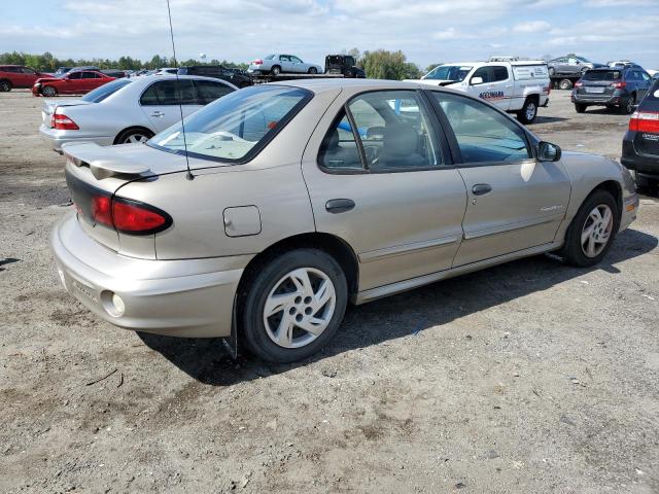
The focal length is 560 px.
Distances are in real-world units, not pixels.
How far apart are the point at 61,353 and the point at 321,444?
176 cm

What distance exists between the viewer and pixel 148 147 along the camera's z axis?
3537 mm

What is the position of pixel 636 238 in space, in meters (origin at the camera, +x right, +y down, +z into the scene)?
(3.26, -0.09, 5.93)

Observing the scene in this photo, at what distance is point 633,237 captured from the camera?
5.96m

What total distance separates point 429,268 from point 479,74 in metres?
14.0

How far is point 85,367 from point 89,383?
178 millimetres

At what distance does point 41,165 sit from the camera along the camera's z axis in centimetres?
974

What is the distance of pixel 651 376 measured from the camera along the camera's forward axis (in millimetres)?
3264

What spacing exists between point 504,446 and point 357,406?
0.74 metres

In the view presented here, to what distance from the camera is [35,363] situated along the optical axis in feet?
10.7

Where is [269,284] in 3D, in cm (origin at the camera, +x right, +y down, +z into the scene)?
(-33, 20, 304)

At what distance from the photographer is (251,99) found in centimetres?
369

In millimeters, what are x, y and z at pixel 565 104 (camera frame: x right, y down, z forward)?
(10522, -6350, 24906)

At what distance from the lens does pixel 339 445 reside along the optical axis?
2.64 metres

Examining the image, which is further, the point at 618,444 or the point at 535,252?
the point at 535,252

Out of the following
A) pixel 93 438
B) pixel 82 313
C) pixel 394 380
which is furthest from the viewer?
pixel 82 313

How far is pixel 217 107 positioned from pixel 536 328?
104 inches

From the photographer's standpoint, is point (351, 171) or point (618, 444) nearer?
point (618, 444)

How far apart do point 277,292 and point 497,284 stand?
2.19 meters

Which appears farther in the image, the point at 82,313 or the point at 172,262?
the point at 82,313

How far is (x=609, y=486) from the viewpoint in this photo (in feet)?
7.86

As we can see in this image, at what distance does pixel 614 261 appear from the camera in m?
5.19

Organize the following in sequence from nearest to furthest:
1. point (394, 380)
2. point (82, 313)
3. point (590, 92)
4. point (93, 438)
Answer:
point (93, 438)
point (394, 380)
point (82, 313)
point (590, 92)
